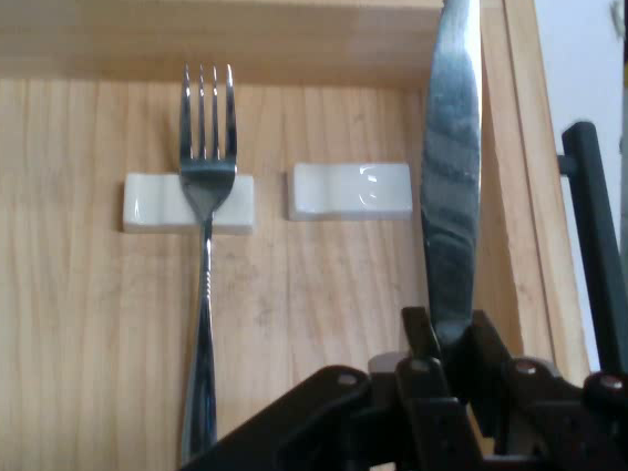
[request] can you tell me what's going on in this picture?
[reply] a black gripper is holding a metal knife over a light wooden drawer or tray, where a fork lies across one of two small white rests.
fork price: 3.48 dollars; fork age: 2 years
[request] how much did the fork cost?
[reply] 3.48 dollars
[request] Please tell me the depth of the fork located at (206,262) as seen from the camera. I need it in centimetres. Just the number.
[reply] 39.5
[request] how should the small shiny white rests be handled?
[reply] set them down gently, since they look like ceramic and could chip.
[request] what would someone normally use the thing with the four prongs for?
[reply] it's for picking up food and bringing it to your mouth.
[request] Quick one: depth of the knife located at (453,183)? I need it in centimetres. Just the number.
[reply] 16.2
